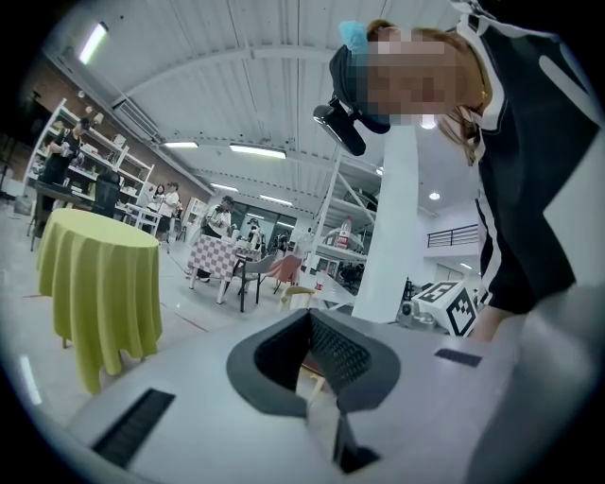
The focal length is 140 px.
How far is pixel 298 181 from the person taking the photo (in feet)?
12.82

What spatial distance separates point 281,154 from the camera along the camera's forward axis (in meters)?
2.39

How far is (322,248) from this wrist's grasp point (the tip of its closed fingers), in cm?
114.7

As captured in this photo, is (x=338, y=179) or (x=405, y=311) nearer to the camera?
(x=405, y=311)

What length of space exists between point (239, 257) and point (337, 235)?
1.21 m

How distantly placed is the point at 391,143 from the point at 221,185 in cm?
513.8

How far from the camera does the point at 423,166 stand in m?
4.03

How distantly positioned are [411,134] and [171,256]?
447.6 cm

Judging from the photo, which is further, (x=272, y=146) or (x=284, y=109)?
(x=272, y=146)

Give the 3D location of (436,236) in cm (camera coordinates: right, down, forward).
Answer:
(662.1, -16.0, 569.1)

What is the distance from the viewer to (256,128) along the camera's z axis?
2235mm

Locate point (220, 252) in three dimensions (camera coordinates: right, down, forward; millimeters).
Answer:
(-1042, 161, 1622)

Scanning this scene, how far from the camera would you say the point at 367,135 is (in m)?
1.84

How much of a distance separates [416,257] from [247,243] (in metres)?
7.64

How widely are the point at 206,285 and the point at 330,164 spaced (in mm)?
3147

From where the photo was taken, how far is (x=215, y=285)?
207.5cm

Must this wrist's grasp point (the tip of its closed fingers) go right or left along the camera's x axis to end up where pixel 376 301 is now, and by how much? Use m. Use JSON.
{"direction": "right", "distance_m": 0.521}

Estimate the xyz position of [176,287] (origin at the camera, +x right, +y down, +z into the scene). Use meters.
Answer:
(-1.650, 0.617, 1.420)

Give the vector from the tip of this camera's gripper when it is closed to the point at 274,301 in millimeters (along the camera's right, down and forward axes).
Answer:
(-527, 1006, 2219)

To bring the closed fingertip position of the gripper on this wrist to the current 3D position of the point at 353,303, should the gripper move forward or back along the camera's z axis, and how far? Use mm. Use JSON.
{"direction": "forward", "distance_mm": 1008}

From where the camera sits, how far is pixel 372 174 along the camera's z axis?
1.31 m

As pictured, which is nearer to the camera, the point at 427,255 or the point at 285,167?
the point at 285,167

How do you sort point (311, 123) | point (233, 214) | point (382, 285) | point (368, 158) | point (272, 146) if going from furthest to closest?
point (233, 214), point (272, 146), point (368, 158), point (311, 123), point (382, 285)

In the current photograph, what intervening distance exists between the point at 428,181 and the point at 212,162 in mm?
8082

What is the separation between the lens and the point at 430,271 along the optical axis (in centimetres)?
588.5

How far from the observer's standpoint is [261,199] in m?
4.87

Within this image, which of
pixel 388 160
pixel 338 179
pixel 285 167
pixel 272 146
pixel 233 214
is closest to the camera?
pixel 388 160
